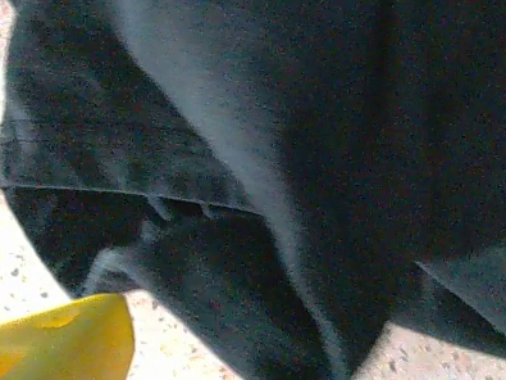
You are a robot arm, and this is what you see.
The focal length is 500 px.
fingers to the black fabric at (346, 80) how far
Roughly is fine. roughly 5 cm
